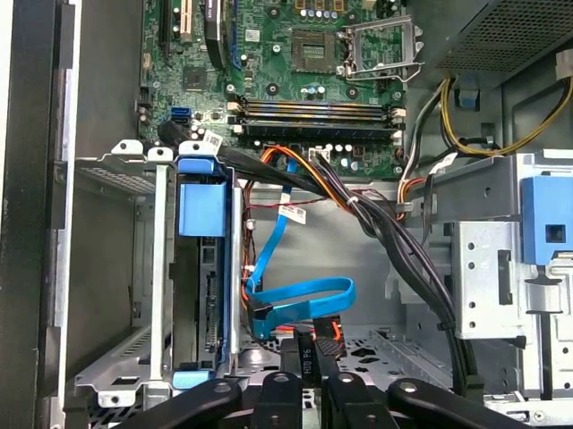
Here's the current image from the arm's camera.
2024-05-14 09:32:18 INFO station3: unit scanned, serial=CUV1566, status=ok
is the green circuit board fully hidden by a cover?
No, the board is exposed.
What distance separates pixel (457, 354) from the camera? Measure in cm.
20.1 cm.
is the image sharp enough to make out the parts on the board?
yes, mostly sharp and well lit
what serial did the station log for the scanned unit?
CUV1566
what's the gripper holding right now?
nothing clearly visible in its grip
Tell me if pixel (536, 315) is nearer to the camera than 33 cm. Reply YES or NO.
YES.
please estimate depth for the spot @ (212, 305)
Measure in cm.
18.1 cm.
